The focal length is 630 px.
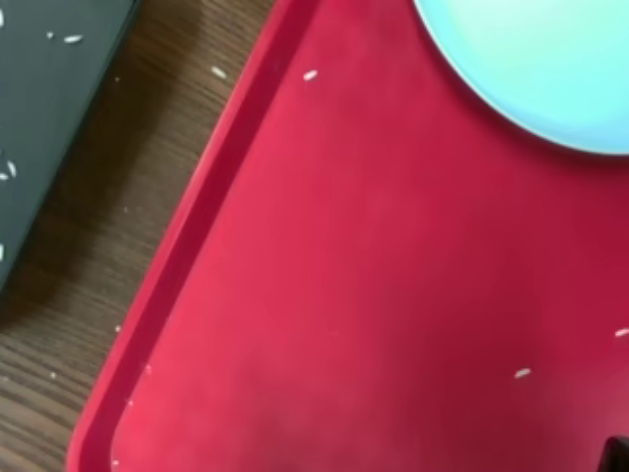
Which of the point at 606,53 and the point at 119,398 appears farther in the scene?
the point at 606,53

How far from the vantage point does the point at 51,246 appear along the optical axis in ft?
0.791

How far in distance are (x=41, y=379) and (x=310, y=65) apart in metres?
0.163

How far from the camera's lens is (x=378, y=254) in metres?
0.260

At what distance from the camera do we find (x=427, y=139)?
0.848ft

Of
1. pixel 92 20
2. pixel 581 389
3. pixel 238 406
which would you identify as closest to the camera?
pixel 92 20

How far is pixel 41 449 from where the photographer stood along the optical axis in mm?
248

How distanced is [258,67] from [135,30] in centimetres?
5.0

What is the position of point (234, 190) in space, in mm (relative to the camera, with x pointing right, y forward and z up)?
(-32, 249, 18)

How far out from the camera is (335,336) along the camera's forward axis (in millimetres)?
261

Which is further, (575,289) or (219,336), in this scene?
(575,289)

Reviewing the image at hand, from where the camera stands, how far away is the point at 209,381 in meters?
0.254

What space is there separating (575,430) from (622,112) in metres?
0.139

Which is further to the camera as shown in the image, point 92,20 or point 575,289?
point 575,289

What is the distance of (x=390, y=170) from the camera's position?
10.13 inches

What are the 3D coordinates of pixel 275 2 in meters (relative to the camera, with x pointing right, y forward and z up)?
(-0.014, 0.231, 0.085)

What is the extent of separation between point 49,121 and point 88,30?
0.037 metres

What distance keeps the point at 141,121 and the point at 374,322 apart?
123 mm

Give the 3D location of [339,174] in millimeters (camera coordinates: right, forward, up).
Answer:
(10, 254, 24)

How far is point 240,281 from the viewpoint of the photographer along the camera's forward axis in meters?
0.252

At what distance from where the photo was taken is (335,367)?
26.2 centimetres

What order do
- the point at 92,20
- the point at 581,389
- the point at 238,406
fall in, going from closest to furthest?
the point at 92,20 < the point at 238,406 < the point at 581,389

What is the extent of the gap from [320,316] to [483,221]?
79 mm
